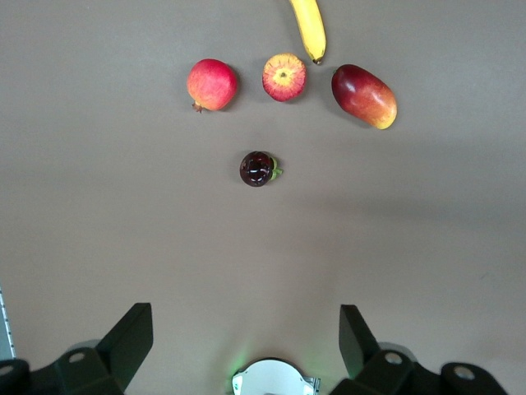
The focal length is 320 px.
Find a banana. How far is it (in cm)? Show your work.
Location: (310, 29)
Edge pixels: (300, 33), (323, 26)
Span in the image = √((323 - 300)² + (33 - 26)²) = 24 px
Actual span ≈ 3.6 cm
Distance = focal length · actual span / span in the image = 320 · 3.6 / 24 = 48.0 cm
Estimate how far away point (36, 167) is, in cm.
63.5
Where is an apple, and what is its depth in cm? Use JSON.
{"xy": [283, 77], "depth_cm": 48.1}
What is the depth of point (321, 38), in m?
0.490
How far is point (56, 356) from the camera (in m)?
0.791
